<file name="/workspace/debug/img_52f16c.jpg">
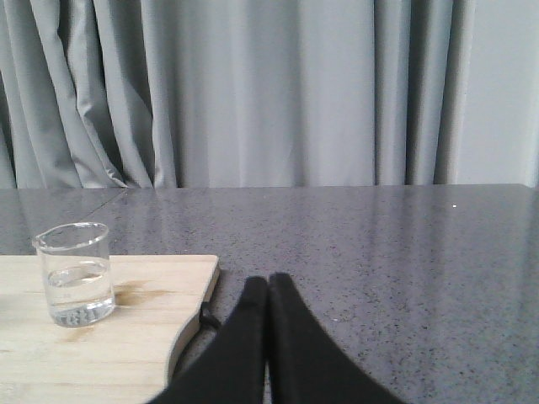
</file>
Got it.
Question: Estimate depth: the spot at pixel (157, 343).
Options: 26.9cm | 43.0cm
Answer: 26.9cm

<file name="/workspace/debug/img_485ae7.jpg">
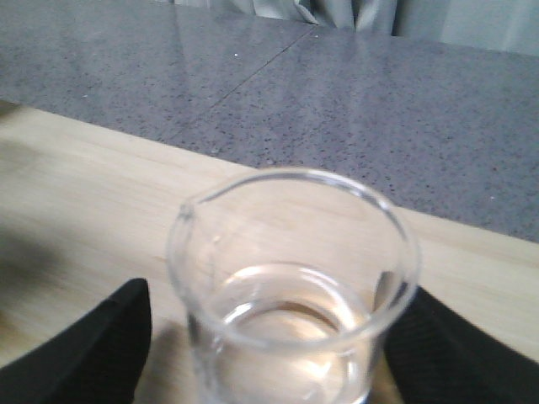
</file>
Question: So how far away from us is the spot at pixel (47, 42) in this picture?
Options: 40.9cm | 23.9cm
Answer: 40.9cm

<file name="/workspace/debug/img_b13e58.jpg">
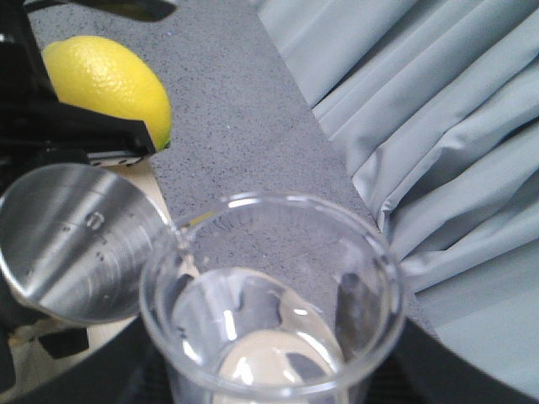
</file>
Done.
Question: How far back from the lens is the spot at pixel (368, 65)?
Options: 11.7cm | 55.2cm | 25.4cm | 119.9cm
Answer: 55.2cm

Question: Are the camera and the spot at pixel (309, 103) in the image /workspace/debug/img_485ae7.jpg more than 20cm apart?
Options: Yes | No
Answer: Yes

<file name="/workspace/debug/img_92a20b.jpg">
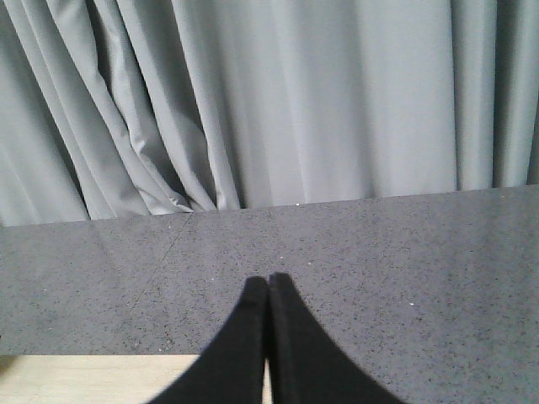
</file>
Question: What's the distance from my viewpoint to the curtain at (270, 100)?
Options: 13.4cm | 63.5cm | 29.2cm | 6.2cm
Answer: 63.5cm

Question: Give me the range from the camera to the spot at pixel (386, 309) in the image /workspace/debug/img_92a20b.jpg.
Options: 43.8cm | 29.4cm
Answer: 43.8cm

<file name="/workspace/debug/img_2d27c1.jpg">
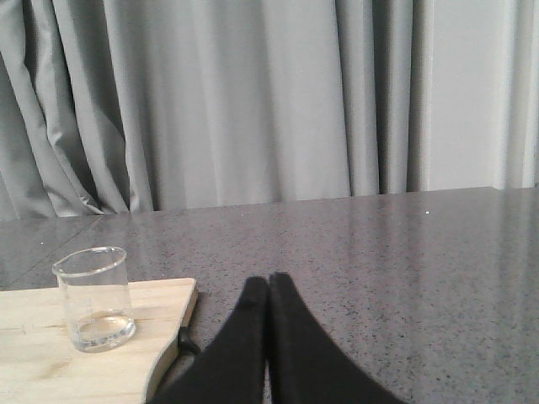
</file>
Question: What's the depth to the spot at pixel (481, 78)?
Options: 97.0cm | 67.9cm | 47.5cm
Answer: 67.9cm

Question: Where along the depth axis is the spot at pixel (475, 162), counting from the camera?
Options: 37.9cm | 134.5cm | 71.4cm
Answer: 71.4cm

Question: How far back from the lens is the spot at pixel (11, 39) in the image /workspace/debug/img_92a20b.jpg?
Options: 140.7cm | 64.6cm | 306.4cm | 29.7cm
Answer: 64.6cm

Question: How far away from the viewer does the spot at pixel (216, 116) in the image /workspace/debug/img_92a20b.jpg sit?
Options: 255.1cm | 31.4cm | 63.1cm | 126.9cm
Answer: 63.1cm

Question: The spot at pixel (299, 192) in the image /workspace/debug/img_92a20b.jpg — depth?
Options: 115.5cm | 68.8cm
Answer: 68.8cm

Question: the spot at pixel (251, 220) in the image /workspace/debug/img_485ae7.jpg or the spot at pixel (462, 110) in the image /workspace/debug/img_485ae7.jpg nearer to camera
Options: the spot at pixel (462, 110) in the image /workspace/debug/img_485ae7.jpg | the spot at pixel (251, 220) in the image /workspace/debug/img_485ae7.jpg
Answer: the spot at pixel (251, 220) in the image /workspace/debug/img_485ae7.jpg

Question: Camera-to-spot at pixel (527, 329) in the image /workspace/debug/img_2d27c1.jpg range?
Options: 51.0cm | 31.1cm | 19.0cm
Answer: 31.1cm

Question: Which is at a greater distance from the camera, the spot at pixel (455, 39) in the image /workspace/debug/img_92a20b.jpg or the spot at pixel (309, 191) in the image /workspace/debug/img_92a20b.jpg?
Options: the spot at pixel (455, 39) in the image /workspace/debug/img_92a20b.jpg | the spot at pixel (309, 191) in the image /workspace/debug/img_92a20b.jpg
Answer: the spot at pixel (309, 191) in the image /workspace/debug/img_92a20b.jpg

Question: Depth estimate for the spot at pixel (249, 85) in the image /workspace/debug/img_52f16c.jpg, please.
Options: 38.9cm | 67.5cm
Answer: 67.5cm

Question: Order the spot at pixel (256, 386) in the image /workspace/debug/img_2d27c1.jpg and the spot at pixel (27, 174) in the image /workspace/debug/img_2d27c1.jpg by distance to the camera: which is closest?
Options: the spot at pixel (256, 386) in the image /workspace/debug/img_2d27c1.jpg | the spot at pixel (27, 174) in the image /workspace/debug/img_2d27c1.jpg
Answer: the spot at pixel (256, 386) in the image /workspace/debug/img_2d27c1.jpg

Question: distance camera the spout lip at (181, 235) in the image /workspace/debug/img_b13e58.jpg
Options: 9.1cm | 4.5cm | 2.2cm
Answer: 9.1cm

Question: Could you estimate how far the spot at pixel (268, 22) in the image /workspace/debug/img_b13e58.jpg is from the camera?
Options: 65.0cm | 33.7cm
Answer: 65.0cm

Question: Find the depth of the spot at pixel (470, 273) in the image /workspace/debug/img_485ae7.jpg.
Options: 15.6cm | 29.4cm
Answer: 15.6cm

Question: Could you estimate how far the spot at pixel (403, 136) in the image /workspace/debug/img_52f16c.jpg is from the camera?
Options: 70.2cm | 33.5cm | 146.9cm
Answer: 70.2cm

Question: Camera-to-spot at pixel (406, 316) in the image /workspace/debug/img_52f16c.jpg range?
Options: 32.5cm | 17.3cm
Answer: 32.5cm

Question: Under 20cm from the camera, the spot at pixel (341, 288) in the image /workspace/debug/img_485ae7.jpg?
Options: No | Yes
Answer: Yes

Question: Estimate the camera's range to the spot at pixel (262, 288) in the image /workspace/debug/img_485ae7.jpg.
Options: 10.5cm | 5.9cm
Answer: 10.5cm

